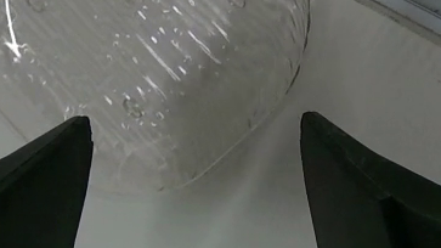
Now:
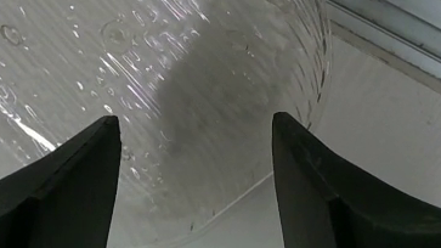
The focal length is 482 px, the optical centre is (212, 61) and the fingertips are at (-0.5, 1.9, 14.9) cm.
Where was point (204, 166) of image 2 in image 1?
[205, 117]
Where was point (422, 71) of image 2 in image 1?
[434, 33]
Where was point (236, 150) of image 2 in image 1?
[233, 100]
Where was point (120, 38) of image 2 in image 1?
[130, 1]
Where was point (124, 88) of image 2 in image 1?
[134, 48]
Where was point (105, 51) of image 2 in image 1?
[117, 14]
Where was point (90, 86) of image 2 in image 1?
[105, 49]
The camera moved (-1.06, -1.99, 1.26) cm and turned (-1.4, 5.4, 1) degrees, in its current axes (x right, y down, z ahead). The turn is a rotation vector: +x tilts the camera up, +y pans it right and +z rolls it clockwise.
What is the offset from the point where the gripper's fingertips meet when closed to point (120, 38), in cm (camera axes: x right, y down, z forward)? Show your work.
Same point in image 1: (130, 1)
Lens distortion: small
Corrected for the turn = (130, 1) rotated by (1.4, -5.4, -1) degrees = (81, -11)
Disparity in y = -11 − 38 = -49 px
Pixels from centre = -11 − 61 = -72 px
Depth = (focal length × move down − pixels from centre × move ahead) ÷ disparity = (482 × (-1.99) − (-72) × 1.26) ÷ (-49) = (-959.18 − (-90.72)) ÷ (-49) = -868.46 ÷ (-49) = 17.7 cm
Right of the camera = (x − centre x) × depth ÷ focal length = (120 − 212) × 17.7 ÷ 482 = -3.4 cm
Down from the camera = (y − centre y) × depth ÷ focal length = (38 − 61) × 17.7 ÷ 482 = -0.8 cm
From the fingertips = (right, down, depth) − fingertips = (-3.4, -0.8, 17.7) − (-0.5, 1.9, 14.9) = (-2.9, -2.7, 2.8) cm
Between the fingers? no
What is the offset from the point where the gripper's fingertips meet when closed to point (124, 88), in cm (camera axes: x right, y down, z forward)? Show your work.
Same point in image 1: (134, 48)
Lens distortion: small
Corrected for the turn = (134, 48) rotated by (1.4, -5.4, -1) degrees = (86, 38)
Disparity in y = 38 − 88 = -50 px
Pixels from centre = 38 − 61 = -23 px
Depth = (focal length × move down − pixels from centre × move ahead) ÷ disparity = (482 × (-1.99) − (-23) × 1.26) ÷ (-50) = (-959.18 − (-28.98)) ÷ (-50) = -930.2 ÷ (-50) = 18.6 cm
Right of the camera = (x − centre x) × depth ÷ focal length = (124 − 212) × 18.6 ÷ 482 = -3.4 cm
Down from the camera = (y − centre y) × depth ÷ focal length = (88 − 61) × 18.6 ÷ 482 = 1.0 cm
From the fingertips = (right, down, depth) − fingertips = (-3.4, 1.0, 18.6) − (-0.5, 1.9, 14.9) = (-2.9, -0.9, 3.7) cm
Between the fingers? no
